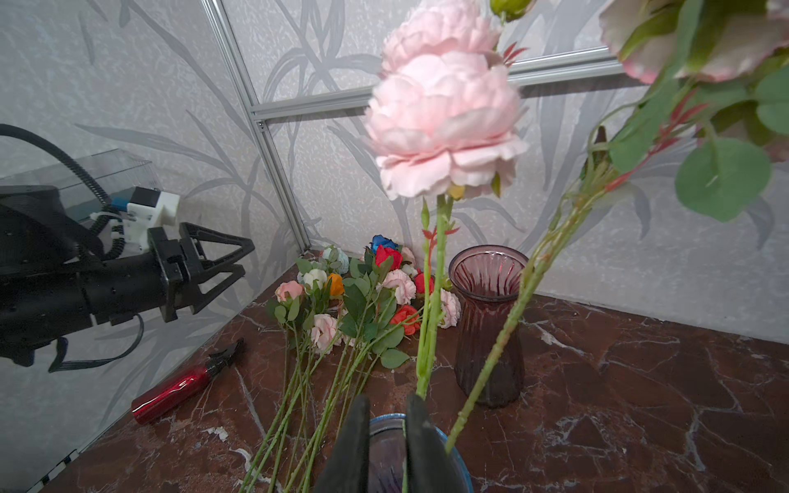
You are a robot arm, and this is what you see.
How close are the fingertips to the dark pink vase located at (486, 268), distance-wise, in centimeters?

Approximately 31.3 cm

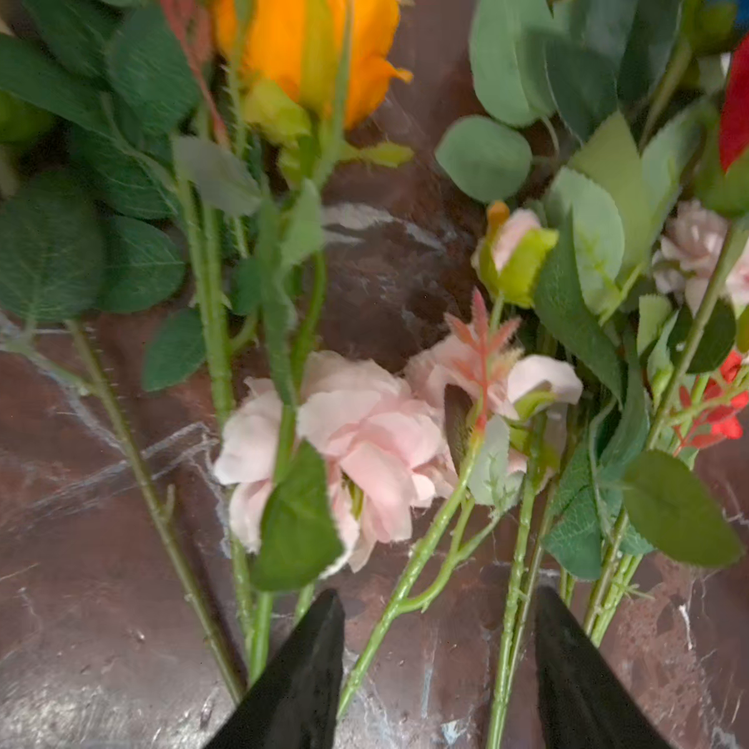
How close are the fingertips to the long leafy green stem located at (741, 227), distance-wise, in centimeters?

Approximately 15.4 cm

